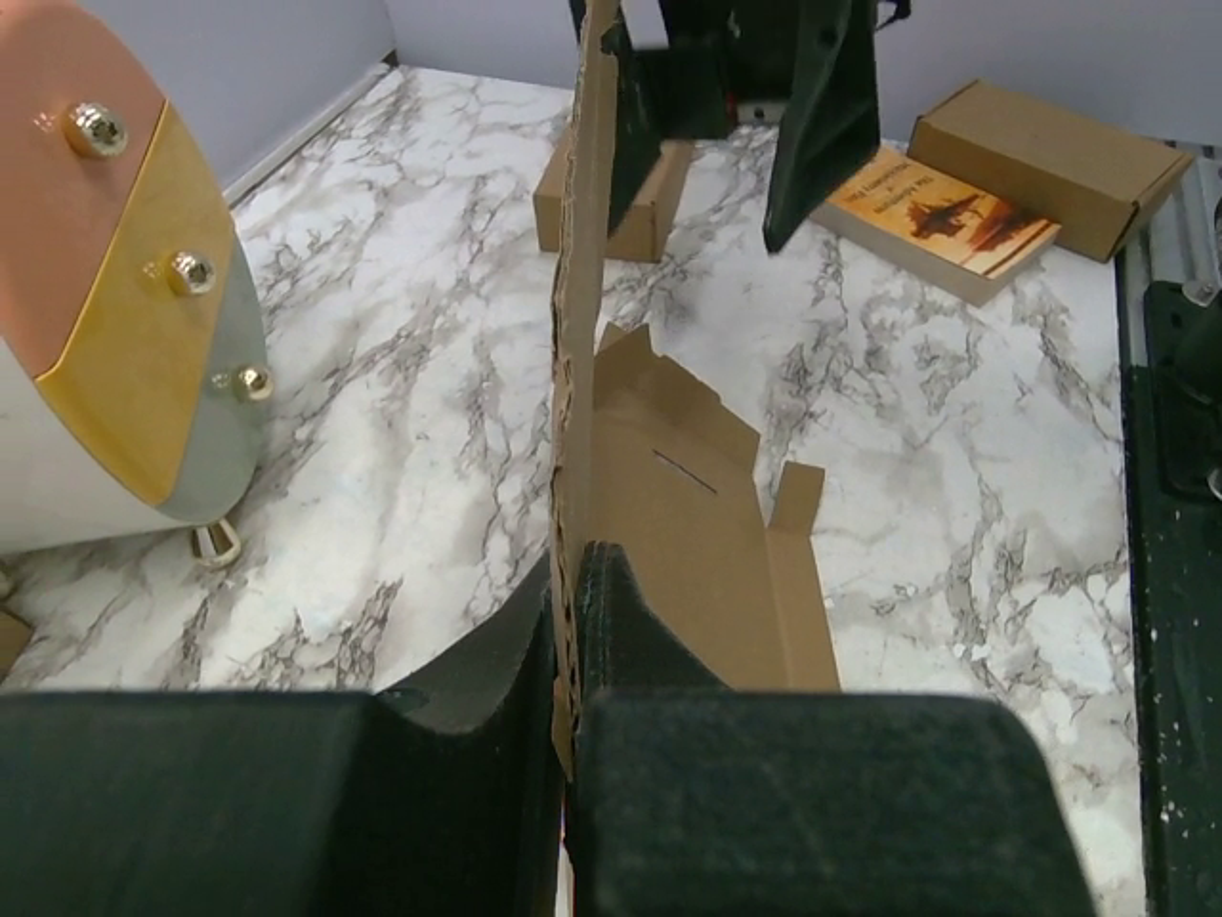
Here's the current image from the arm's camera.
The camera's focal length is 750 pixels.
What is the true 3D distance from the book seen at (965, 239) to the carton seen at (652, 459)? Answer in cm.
34.9 centimetres.
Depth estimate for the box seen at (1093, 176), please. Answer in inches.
21.6 inches.
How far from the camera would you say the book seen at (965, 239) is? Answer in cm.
55.5 centimetres.
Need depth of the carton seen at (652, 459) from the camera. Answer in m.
0.366 metres.
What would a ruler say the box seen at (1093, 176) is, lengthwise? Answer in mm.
188 millimetres.
